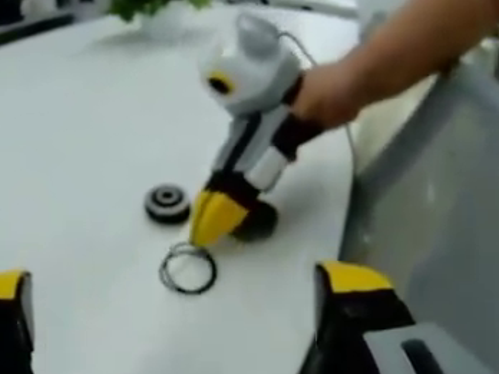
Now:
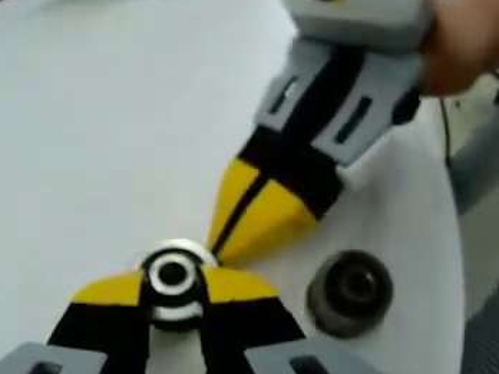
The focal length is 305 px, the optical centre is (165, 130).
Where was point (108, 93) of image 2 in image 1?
[139, 119]
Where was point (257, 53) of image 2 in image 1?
hidden
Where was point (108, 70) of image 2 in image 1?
[140, 105]
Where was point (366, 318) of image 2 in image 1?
[257, 226]
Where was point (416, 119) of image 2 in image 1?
[340, 149]
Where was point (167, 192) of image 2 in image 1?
[168, 170]
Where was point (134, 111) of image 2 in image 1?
[155, 130]
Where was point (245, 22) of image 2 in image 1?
hidden
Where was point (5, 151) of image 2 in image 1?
[73, 144]
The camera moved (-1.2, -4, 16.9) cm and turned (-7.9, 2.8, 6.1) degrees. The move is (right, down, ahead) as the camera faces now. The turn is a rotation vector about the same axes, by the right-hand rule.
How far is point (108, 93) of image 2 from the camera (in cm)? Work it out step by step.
Same point in image 1: (139, 119)
Lens distortion: small
With the camera's turn undone = (139, 119) rotated by (7.9, -2.8, -6.1) degrees = (120, 80)
Disparity in y = 80 - 93 = -13 px
Pixels from centre = 80 - 130 = -50 px
Depth = (focal length · move down - pixels from centre · move ahead) / disparity = (305 · (-4) - (-50) · 16.9) / (-13) = (-1220 - (-845)) / (-13) = -375 / (-13) = 28.8 cm
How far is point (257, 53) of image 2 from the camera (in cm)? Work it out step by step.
Same point in image 1: hidden, so can't triangulate
Estimated depth ≈ 32.9 cm
